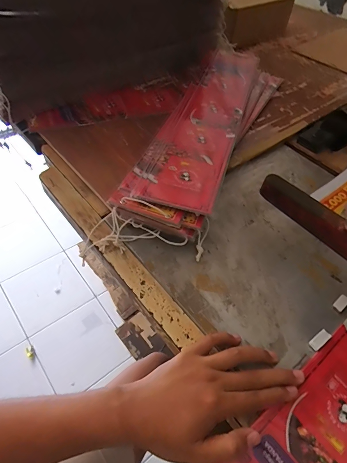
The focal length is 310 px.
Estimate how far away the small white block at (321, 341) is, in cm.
37.0
